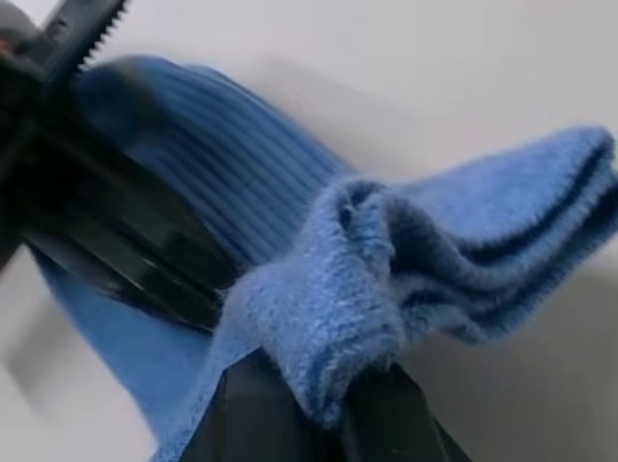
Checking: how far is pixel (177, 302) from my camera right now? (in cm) It's 17.5 cm away.
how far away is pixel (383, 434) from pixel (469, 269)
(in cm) ~3.5 cm
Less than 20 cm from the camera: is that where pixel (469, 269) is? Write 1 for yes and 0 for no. 1
